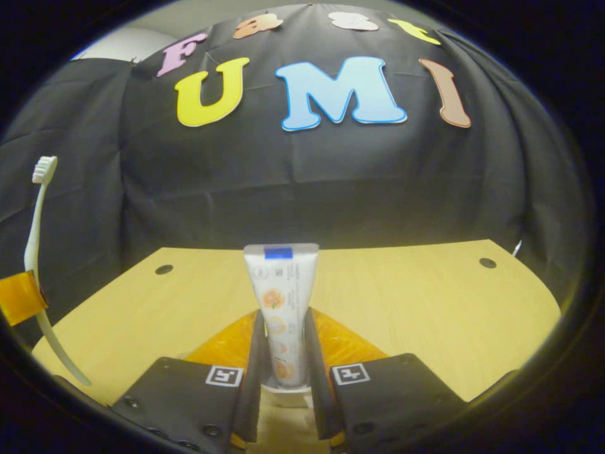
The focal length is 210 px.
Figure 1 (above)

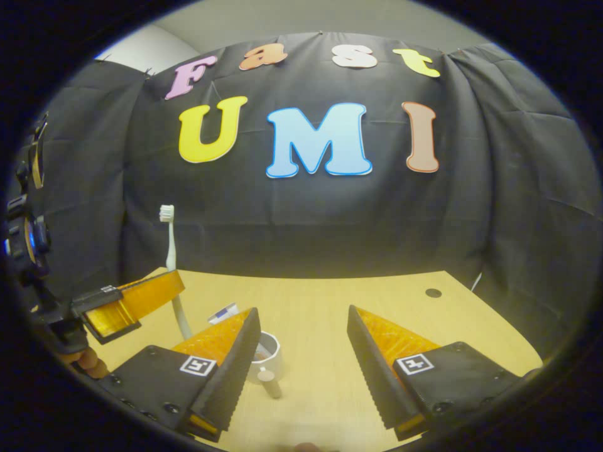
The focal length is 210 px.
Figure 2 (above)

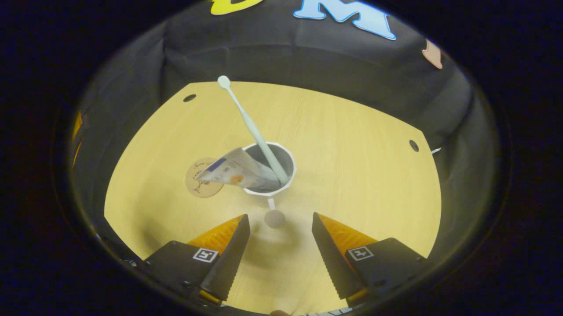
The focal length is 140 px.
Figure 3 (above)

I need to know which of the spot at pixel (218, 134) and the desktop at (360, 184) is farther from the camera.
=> The spot at pixel (218, 134)
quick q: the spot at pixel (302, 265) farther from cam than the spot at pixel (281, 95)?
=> No
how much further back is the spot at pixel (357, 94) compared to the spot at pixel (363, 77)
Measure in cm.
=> 7.4 centimeters
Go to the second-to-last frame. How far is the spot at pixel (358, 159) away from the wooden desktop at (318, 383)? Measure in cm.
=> 66.5 centimeters
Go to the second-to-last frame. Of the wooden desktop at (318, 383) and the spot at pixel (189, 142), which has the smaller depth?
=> The wooden desktop at (318, 383)
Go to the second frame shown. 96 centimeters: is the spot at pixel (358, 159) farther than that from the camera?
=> No
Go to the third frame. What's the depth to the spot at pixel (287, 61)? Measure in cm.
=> 40.7 centimeters
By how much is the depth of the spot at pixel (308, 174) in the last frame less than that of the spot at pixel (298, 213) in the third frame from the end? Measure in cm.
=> 31.9 centimeters
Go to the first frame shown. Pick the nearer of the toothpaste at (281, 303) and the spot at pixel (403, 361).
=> The spot at pixel (403, 361)
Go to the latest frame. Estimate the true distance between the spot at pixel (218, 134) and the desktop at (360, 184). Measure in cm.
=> 34.6 centimeters
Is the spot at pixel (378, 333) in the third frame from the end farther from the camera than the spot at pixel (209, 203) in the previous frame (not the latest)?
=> No
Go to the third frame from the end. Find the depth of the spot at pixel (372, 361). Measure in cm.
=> 6.8 centimeters
